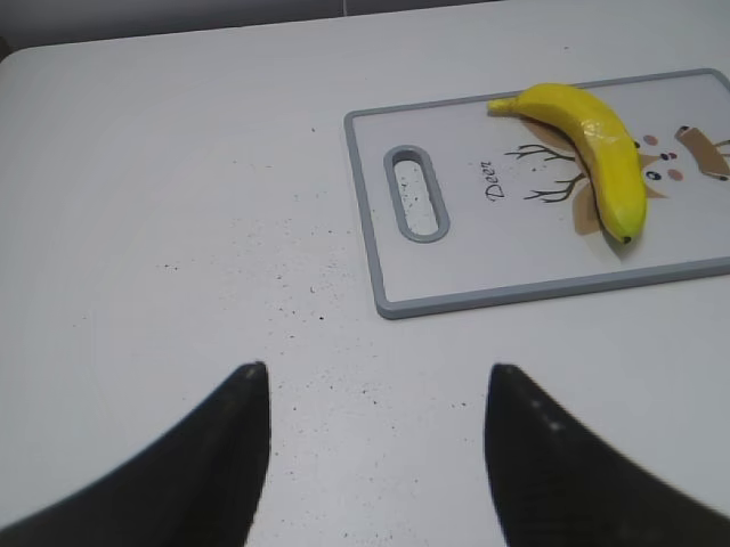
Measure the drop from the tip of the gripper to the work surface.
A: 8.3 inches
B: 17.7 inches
A
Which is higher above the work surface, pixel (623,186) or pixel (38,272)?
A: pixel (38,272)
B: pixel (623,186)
B
